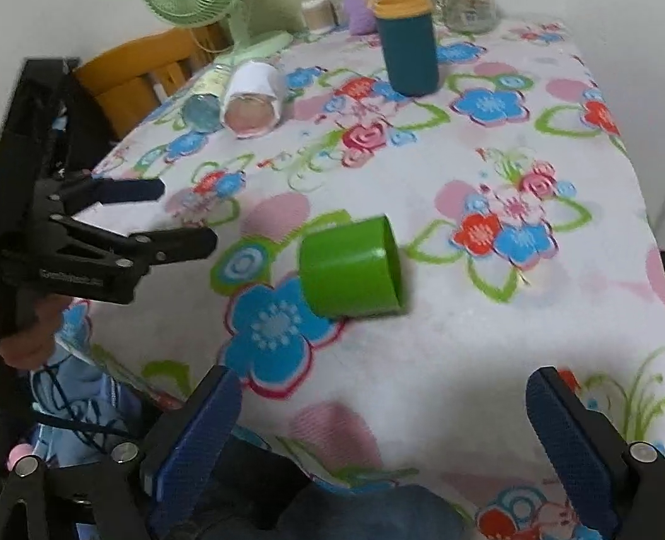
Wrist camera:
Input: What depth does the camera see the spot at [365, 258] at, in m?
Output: 0.19 meters
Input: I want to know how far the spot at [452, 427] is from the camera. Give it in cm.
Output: 17 centimeters
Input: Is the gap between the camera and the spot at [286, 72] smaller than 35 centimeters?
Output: no
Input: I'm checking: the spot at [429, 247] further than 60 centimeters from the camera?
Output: no
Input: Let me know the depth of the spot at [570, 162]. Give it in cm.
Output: 26 centimeters
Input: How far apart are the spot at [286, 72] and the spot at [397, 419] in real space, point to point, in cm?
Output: 54 centimeters
